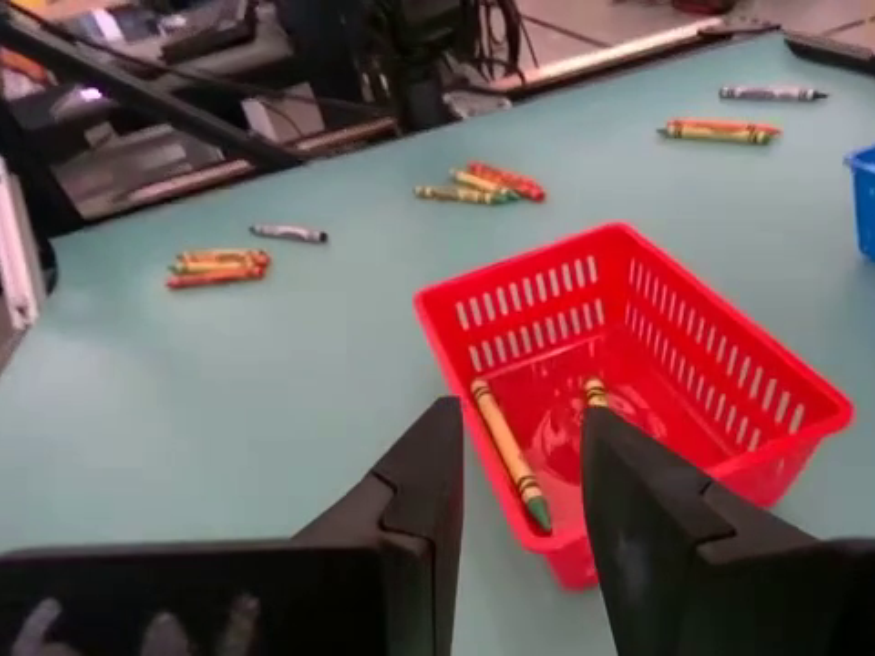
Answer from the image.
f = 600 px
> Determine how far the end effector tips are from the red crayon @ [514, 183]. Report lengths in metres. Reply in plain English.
About 0.392 m.
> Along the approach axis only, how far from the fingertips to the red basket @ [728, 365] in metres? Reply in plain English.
The red basket @ [728, 365] is 0.119 m ahead.
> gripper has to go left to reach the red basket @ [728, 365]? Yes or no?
no
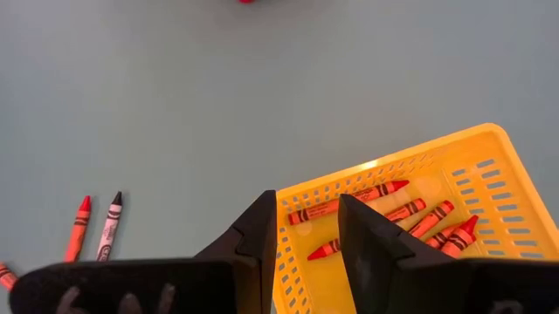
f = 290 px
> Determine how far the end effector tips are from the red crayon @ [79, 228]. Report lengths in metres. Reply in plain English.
About 0.209 m.
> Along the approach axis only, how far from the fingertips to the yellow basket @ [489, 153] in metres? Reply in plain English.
The yellow basket @ [489, 153] is 0.062 m ahead.
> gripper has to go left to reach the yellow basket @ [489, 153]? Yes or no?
no
